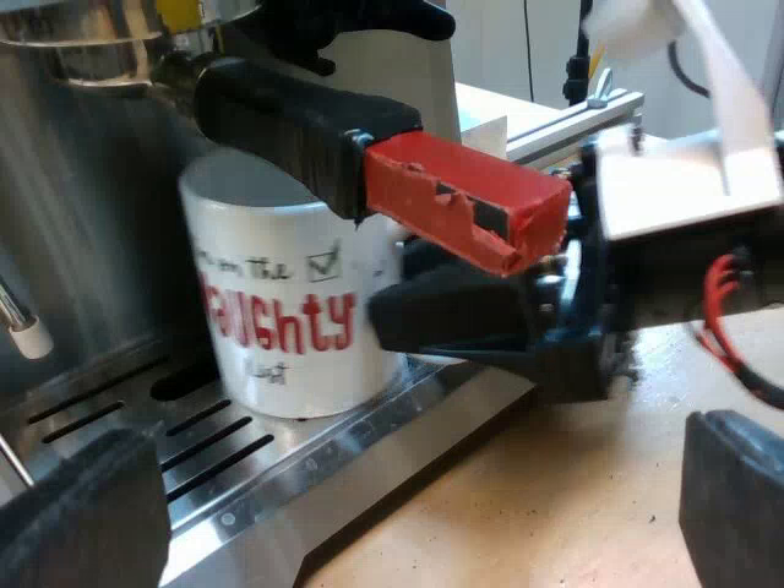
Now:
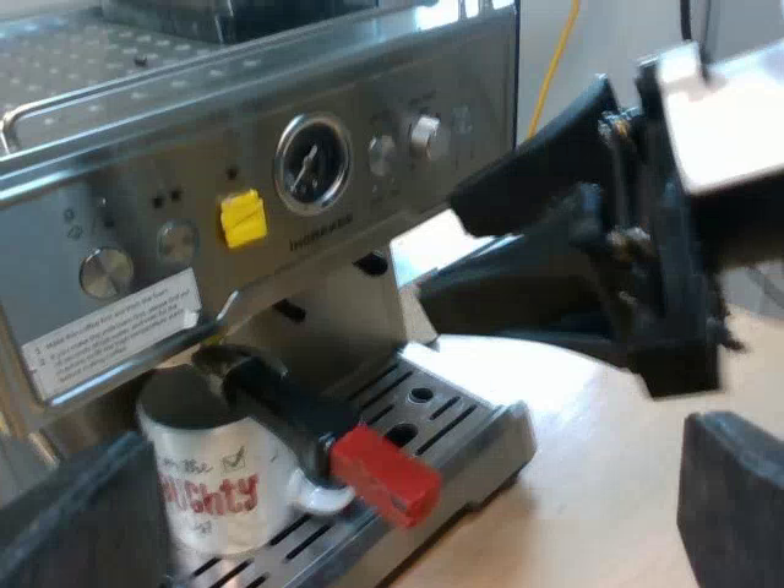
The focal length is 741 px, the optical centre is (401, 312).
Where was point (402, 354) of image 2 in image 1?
hidden
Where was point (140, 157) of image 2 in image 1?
out of view
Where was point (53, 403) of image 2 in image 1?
out of view
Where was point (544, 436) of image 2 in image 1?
hidden
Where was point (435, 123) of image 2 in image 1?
out of view
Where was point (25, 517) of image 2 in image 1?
on the gripper
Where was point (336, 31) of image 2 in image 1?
out of view
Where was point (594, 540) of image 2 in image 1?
hidden
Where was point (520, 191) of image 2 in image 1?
out of view
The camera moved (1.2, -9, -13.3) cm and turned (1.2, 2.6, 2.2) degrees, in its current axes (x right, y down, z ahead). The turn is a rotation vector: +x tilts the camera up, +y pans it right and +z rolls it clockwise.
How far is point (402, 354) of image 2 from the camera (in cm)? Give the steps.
Match in image 1: hidden, so can't triangulate
Depth by eye ~ 59.6 cm
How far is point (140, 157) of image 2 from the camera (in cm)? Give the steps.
Match in image 1: out of view, so can't triangulate
Depth by eye ~ 26.9 cm
